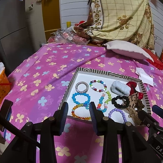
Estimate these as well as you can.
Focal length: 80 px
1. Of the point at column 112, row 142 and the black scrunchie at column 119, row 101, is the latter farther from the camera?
yes
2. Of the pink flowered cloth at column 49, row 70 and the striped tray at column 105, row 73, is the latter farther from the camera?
no
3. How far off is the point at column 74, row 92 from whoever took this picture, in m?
0.302 metres
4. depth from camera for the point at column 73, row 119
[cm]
22.4 centimetres
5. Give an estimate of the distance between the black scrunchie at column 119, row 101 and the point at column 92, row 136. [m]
0.167 metres
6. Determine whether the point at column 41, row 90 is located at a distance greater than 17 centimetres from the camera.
yes
